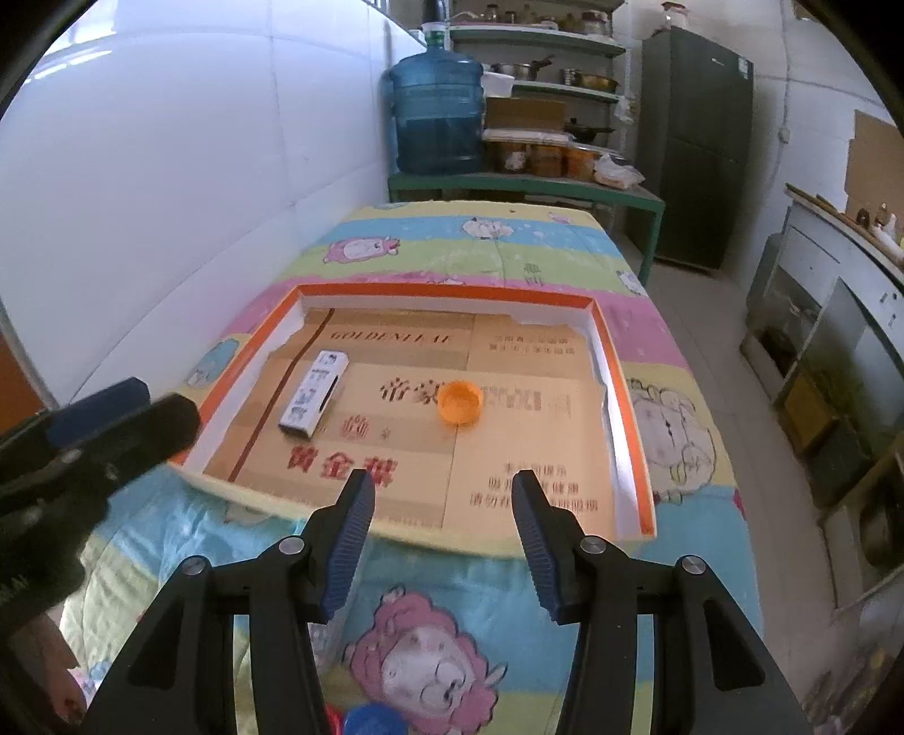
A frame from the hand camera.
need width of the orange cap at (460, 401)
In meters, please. Around 0.032 m
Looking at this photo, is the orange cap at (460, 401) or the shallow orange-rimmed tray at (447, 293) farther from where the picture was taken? The shallow orange-rimmed tray
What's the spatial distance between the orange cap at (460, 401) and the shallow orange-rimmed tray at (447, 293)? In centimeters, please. Around 12.5 cm
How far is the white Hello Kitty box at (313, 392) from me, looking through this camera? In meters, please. Around 0.243 m
